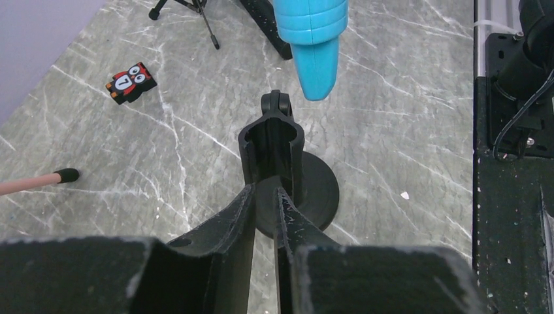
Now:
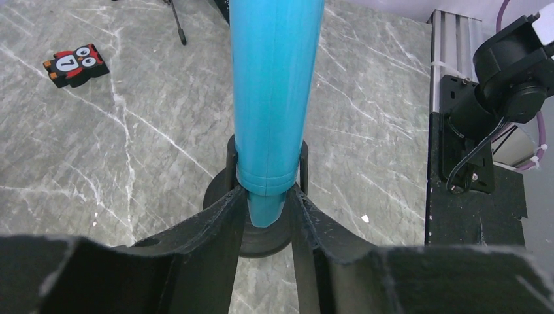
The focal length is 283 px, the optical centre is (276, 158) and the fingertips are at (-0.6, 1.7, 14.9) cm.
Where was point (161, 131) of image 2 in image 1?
[204, 131]
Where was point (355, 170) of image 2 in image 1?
[392, 148]
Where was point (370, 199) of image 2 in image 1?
[409, 176]
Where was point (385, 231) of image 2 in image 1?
[427, 207]
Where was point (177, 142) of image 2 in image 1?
[219, 140]
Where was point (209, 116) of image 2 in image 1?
[245, 112]
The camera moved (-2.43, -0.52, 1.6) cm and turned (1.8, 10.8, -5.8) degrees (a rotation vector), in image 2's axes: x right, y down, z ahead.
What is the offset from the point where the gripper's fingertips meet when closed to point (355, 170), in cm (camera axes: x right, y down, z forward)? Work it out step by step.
Match in image 1: (392, 148)
Lens distortion: small
Without the rotation = (392, 148) rotated by (-1.8, -10.8, 5.8) degrees = (334, 166)
Shift in x = 334 - 355 = -21 px
Pixels from centre = 334 - 276 = 58 px
Depth = (focal length × move right - pixels from centre × move ahead) / shift = (283 × (-2.43) - 58 × 1.6) / (-21) = (-687.69 - 92.8) / (-21) = -780.49 / (-21) = 37.2 cm
Right of the camera = (x - centre x) × depth / focal length = (355 - 276) × 37.2 / 283 = 10.4 cm
Down from the camera = (y - centre y) × depth / focal length = (170 - 158) × 37.2 / 283 = 1.6 cm
Offset = (right, down, depth) - fingertips = (10.4, 1.6, 37.2) - (-0.6, 1.7, 14.9) = (11.0, -0.1, 22.3) cm
If I closed now, would that point be between the fingertips? no
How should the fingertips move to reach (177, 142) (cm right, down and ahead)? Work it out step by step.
Match in image 1: (219, 140)
Lens distortion: small
Without the rotation = (219, 140) rotated by (-1.8, -10.8, 5.8) degrees = (163, 139)
Shift in x = 163 - 177 = -14 px
Pixels from centre = 163 - 276 = -113 px
Depth = (focal length × move right - pixels from centre × move ahead) / shift = (283 × (-2.43) - (-113) × 1.6) / (-14) = (-687.69 - (-180.8)) / (-14) = -506.89 / (-14) = 36.2 cm
Right of the camera = (x - centre x) × depth / focal length = (177 - 276) × 36.2 / 283 = -12.7 cm
Down from the camera = (y - centre y) × depth / focal length = (142 - 158) × 36.2 / 283 = -2.0 cm
Offset = (right, down, depth) - fingertips = (-12.7, -2.0, 36.2) - (-0.6, 1.7, 14.9) = (-12.1, -3.7, 21.3) cm
If I closed now, would that point be between the fingertips? no
